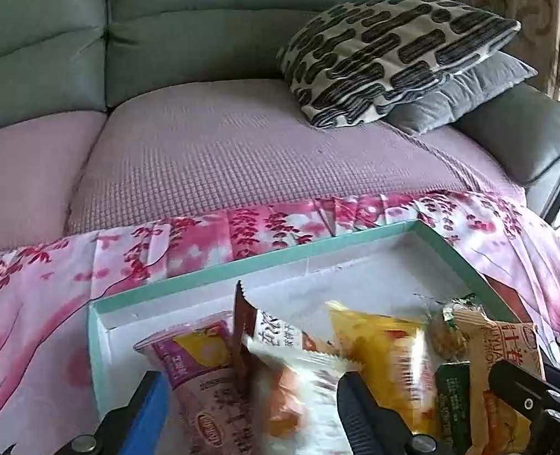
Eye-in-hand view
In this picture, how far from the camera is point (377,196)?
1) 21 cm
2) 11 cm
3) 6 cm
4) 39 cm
4
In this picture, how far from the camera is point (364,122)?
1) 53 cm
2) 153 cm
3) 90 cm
1
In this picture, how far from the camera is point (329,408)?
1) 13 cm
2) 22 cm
1
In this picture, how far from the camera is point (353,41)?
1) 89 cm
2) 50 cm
2
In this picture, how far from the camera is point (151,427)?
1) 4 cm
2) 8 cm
2
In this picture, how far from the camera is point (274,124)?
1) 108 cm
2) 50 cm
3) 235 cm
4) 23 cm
2
